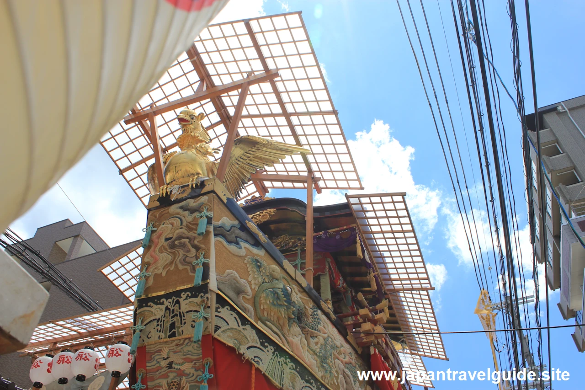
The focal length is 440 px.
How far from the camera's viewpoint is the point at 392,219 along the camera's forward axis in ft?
35.7

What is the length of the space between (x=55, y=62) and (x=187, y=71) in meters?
10.6

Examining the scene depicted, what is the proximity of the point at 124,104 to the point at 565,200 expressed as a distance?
18.1 meters

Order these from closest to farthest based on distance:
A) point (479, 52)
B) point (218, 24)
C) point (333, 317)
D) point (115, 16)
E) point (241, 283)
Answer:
1. point (115, 16)
2. point (479, 52)
3. point (241, 283)
4. point (333, 317)
5. point (218, 24)

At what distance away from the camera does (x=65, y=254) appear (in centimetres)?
2258

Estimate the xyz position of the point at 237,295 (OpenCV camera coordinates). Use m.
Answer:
(-0.68, 1.25, 5.45)

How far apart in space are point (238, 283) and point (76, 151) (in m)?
4.74

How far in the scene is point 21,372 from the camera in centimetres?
1552

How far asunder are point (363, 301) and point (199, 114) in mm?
5743

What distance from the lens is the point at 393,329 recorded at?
48.6 feet

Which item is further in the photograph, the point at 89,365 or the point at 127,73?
the point at 89,365

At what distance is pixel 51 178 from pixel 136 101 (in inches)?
13.2

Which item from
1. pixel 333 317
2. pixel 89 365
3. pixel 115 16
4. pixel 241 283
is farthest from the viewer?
pixel 333 317

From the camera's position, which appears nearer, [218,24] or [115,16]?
[115,16]

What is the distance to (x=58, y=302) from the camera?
19.1 m

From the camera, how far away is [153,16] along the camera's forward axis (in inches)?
44.1

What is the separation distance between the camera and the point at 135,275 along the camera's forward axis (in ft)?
44.7

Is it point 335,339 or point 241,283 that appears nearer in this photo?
point 241,283

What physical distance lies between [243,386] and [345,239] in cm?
589

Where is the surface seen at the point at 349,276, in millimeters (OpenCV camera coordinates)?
(1550, 2216, 11961)

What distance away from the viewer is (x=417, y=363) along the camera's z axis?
56.4ft

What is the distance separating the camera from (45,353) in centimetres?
1077

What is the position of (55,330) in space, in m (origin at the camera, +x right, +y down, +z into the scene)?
(-5.81, 3.33, 10.78)
